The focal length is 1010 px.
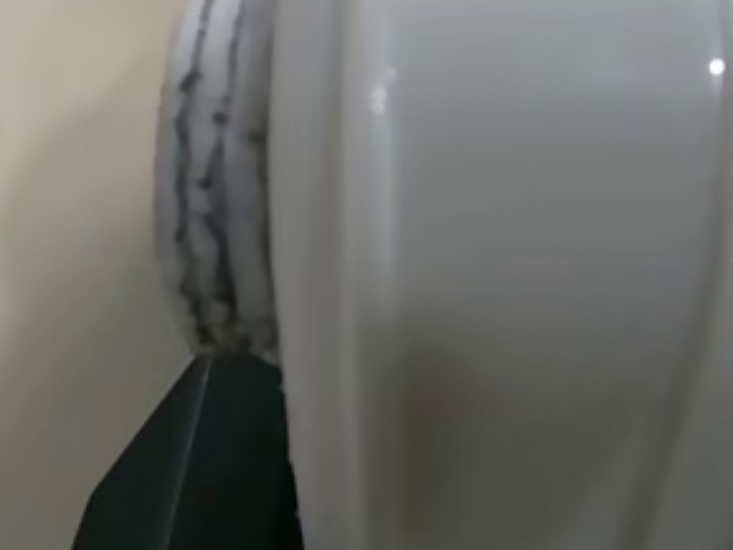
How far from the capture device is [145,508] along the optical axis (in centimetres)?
6.6

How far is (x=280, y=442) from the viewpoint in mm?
69

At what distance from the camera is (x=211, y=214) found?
6.3cm

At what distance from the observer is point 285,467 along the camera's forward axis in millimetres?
68

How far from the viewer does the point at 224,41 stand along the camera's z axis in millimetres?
64
